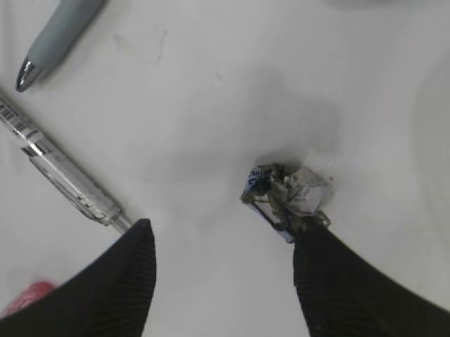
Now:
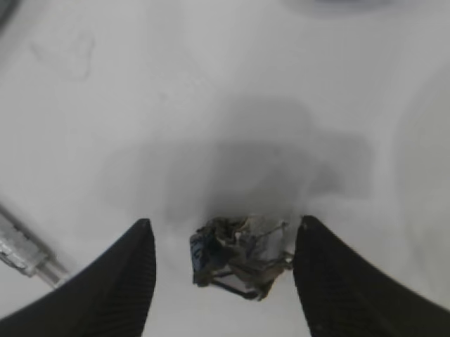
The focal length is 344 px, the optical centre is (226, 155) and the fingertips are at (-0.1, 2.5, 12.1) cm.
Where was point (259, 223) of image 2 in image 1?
[306, 175]
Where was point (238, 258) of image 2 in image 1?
[279, 194]
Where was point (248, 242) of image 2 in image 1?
[293, 188]
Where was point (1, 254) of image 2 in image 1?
[84, 206]
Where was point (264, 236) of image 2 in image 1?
[307, 188]
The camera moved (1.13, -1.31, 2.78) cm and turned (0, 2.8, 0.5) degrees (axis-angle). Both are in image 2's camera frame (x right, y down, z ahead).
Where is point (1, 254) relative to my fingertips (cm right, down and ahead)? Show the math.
Same point in image 1: (84, 206)
Lens distortion: small
With the camera's turn undone = (84, 206) rotated by (0, -2.8, -0.5) degrees = (64, 208)
Disparity in x = 64 − 1 = 63 px
Pixels from centre = 64 − 226 = -162 px
Depth = (focal length × move right − pixels from centre × move ahead) / disparity = (344 × 1.13 − (-162) × 2.78) / 63 = (388.72 − (-450.36)) / 63 = 839.08 / 63 = 13.3 cm
Right of the camera = (x − centre x) × depth / focal length = (1 − 226) × 13.3 / 344 = -8.7 cm
Down from the camera = (y − centre y) × depth / focal length = (254 − 155) × 13.3 / 344 = 3.8 cm
From the fingertips = (right, down, depth) − fingertips = (-8.7, 3.8, 13.3) − (-0.1, 2.5, 12.1) = (-8.6, 1.3, 1.2) cm
Between the fingers? no
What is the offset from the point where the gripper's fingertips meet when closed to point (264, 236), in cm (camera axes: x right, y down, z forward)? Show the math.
Same point in image 1: (307, 188)
Lens distortion: small
With the camera's turn undone = (307, 188) rotated by (0, -2.8, -0.5) degrees = (290, 187)
Disparity in y = 187 − 236 = -49 px
Pixels from centre = 187 − 155 = 32 px
Depth = (focal length × move down − pixels from centre × move ahead) / disparity = (344 × (-1.31) − 32 × 2.78) / (-49) = (-450.64 − 88.96) / (-49) = -539.6 / (-49) = 11.0 cm
Right of the camera = (x − centre x) × depth / focal length = (264 − 226) × 11.0 / 344 = 1.2 cm
Down from the camera = (y − centre y) × depth / focal length = (236 − 155) × 11.0 / 344 = 2.6 cm
From the fingertips = (right, down, depth) − fingertips = (1.2, 2.6, 11.0) − (-0.1, 2.5, 12.1) = (1.3, 0.1, -1.1) cm
Between the fingers? yes
